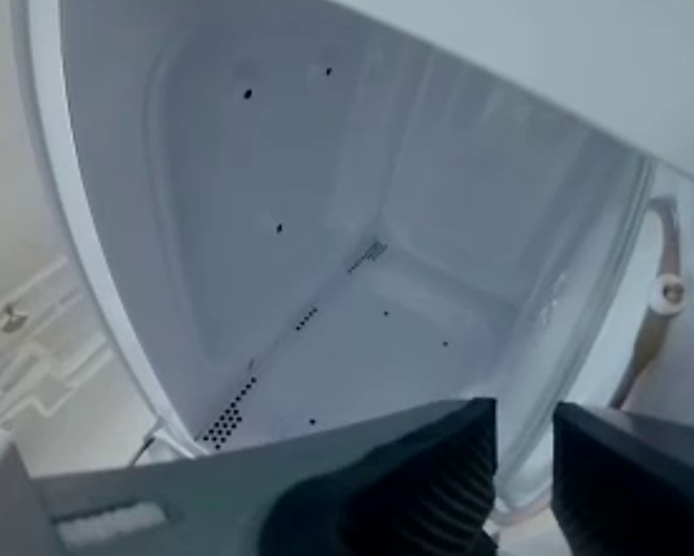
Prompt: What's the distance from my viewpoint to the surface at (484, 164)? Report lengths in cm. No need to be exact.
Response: roughly 32 cm

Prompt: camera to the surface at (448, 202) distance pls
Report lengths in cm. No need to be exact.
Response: roughly 36 cm

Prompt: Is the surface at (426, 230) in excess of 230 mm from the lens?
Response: yes

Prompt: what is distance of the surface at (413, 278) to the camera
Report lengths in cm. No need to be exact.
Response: roughly 40 cm

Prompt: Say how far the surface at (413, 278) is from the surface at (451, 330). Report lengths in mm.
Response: roughly 70 mm

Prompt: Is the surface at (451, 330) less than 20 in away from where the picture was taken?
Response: yes

